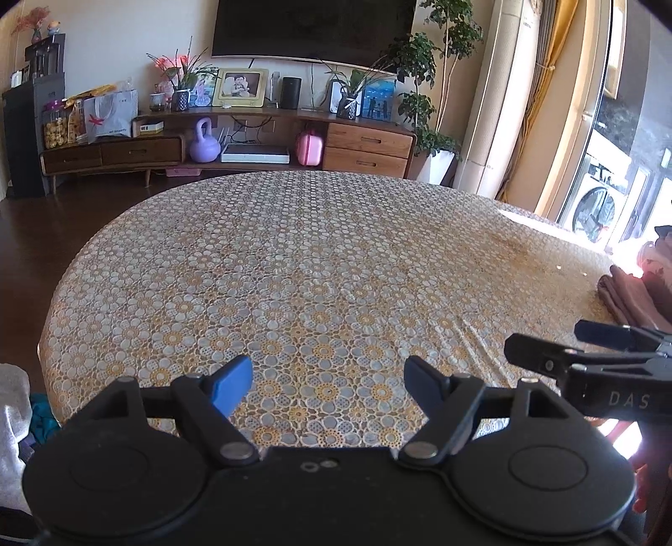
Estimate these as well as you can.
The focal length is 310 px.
quick check: the spot at pixel (555, 314) or the spot at pixel (298, 207) closer to cam? The spot at pixel (555, 314)
Guess how far the spot at pixel (421, 161) is from the lens. No need to be exact. 6 ft
how far away is the spot at pixel (555, 314) from the spot at pixel (497, 169)
No need to be exact. 5 ft
Who is nearer to the camera, the spot at pixel (216, 69) or the spot at pixel (497, 169)? The spot at pixel (216, 69)
